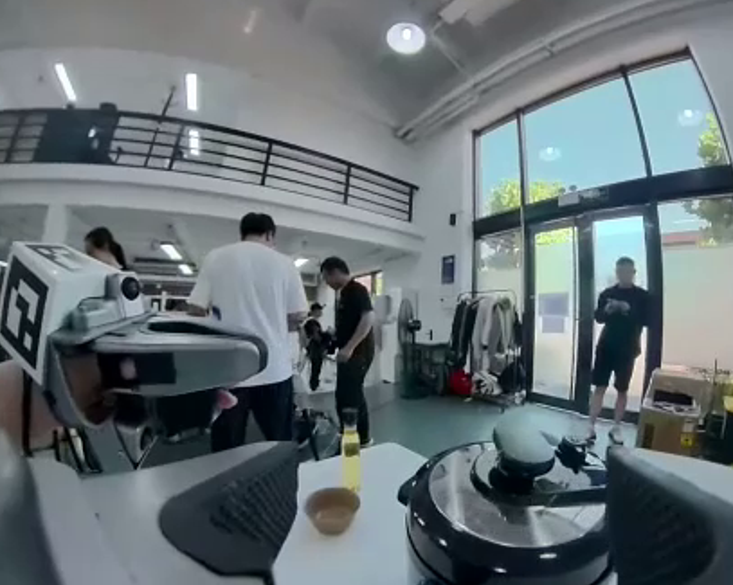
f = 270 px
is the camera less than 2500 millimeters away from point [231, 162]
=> No
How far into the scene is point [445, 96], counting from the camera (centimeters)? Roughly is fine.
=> Close to 453 centimeters.
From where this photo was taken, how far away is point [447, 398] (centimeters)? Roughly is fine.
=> 420 centimeters, roughly.
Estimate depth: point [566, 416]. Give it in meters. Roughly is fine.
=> Maybe 2.79 meters.
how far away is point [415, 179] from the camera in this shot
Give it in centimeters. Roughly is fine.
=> Approximately 609 centimeters.
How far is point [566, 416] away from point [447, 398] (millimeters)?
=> Around 1940 millimeters.
